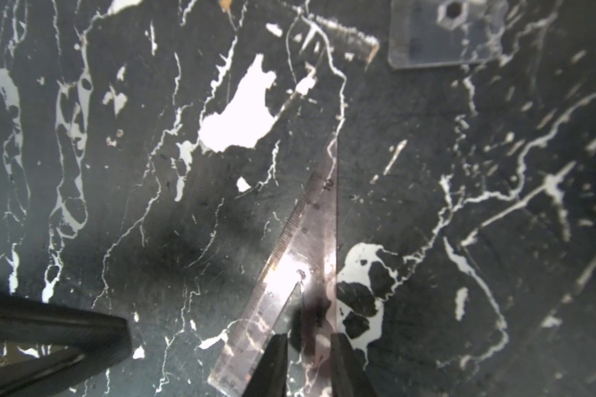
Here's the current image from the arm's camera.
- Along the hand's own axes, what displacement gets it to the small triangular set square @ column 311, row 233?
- 0.1 cm left / 3.7 cm up / 1.8 cm forward
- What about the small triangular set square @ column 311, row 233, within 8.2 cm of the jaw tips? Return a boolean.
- true
